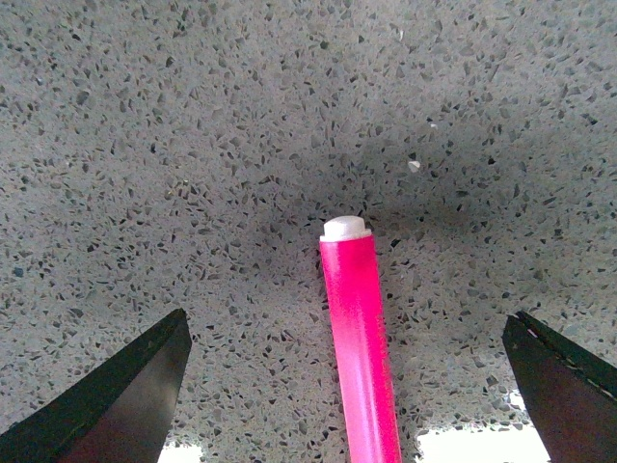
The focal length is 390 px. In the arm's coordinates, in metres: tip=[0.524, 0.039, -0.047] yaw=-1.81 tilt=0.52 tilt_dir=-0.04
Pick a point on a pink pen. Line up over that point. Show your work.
Pink pen: pixel (359, 338)
Where the gripper would land: (339, 316)
Error right in the image ~ 0.006 m
Error up in the image ~ -0.006 m
Image right, in the arm's axes = (cos(yaw), sin(yaw)) = (cos(-1.81), sin(-1.81)) = (-0.237, -0.972)
Image up, in the arm's axes = (-sin(yaw), cos(yaw)) = (0.972, -0.237)
Move = error right * image right + error up * image up = 0.006 * (-0.237, -0.972) + (-0.006) * (0.972, -0.237) = (-0.007, -0.004) m
Goal = tip + move = (0.524, 0.039) + (-0.007, -0.004) = (0.517, 0.035) m
Length of the move = sqrt((-0.007)**2 + (-0.004)**2) = 0.008 m
Lined up before the move (within 0.02 m)? 0.008 < 0.02, so yes
